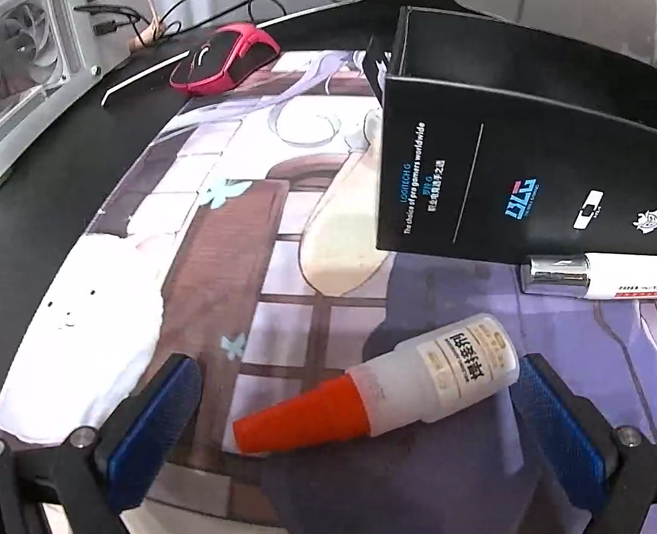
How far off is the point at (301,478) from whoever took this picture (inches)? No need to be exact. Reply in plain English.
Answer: In this image, the depth of the point at (301,478) is roughly 4 inches.
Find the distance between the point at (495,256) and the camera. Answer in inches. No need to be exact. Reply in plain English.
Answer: From the viewpoint of this photo, the point at (495,256) is 5 inches away.
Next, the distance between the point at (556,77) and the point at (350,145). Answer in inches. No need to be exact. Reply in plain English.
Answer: Between the point at (556,77) and the point at (350,145), the distance is 5 inches.
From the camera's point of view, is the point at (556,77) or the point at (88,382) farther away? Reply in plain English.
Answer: As for the point at (88,382) and the point at (556,77), the farther away is the point at (556,77).
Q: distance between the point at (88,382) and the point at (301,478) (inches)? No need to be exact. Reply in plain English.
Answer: The Euclidean distance from the point at (88,382) to the point at (301,478) measures 3 inches.
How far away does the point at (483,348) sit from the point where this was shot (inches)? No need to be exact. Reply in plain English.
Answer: The point at (483,348) has a depth from the camera of 4 inches.
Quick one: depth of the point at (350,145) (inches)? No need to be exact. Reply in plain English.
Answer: The point at (350,145) has a depth from the camera of 8 inches.
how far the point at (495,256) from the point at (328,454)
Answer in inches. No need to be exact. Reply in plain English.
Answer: The point at (328,454) lies at a distance from the point at (495,256) of about 4 inches.
